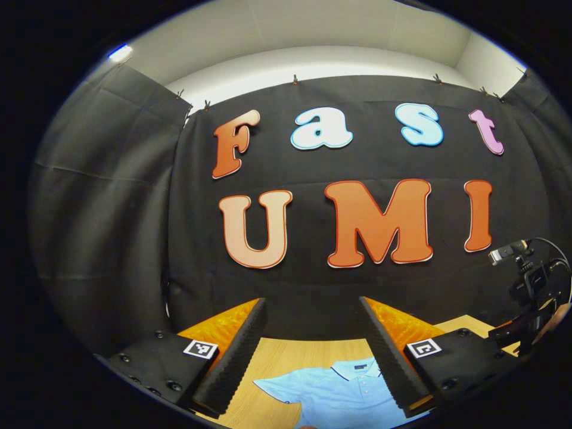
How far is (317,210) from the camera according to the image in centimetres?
63.8

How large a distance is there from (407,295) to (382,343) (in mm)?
654

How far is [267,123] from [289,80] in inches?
14.17

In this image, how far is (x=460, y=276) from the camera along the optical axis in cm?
45.9

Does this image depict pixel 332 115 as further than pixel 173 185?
No

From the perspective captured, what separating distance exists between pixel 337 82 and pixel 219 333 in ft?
3.275

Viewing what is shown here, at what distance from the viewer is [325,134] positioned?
656mm

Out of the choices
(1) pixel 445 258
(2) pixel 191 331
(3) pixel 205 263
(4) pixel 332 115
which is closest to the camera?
(2) pixel 191 331

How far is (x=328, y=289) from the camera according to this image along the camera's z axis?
61.5 centimetres

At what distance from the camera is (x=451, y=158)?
490 mm

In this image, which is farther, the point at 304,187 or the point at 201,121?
the point at 201,121

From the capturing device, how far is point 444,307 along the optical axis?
0.475 metres

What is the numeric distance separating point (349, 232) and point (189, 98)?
54.29 inches

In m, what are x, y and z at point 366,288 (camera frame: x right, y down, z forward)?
(0.274, 0.294, 0.578)

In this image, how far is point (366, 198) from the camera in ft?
1.925

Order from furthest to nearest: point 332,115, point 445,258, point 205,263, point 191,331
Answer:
point 205,263, point 332,115, point 445,258, point 191,331

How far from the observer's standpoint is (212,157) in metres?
0.801

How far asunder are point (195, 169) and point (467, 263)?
1.256m

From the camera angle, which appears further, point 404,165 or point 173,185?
point 173,185

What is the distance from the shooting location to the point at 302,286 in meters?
0.640

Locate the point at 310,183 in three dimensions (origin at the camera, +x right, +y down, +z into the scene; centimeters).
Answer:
(8.3, -12.2, 65.3)

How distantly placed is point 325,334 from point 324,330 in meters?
0.027

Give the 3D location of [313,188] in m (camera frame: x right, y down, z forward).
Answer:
(0.095, -0.102, 0.648)
